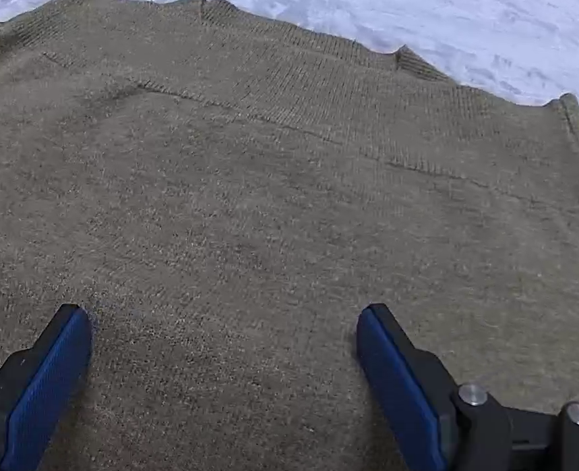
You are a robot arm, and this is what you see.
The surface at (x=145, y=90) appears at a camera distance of 7.5 inches.
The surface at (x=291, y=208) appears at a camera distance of 6.5 inches.
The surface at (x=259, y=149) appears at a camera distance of 7.0 inches.
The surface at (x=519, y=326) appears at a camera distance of 5.8 inches.
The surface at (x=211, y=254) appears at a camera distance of 5.9 inches.
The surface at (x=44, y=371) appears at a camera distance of 3.1 inches.
